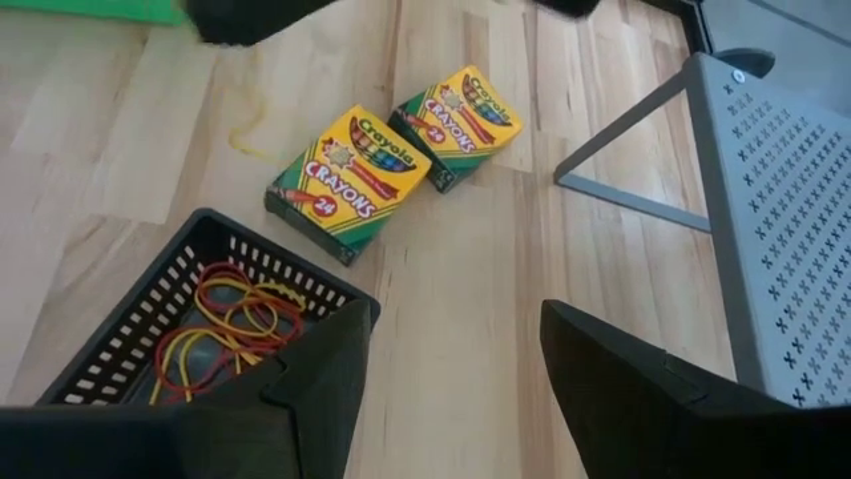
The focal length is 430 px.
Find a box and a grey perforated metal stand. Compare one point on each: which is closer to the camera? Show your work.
Box: pixel (335, 194), depth ≈ 29.2 cm
Grey perforated metal stand: pixel (773, 140), depth ≈ 25.7 cm
Depths: 25.7 < 29.2
Answer: grey perforated metal stand
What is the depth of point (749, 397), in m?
0.062
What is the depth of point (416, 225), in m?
0.336
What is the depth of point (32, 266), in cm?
24.4
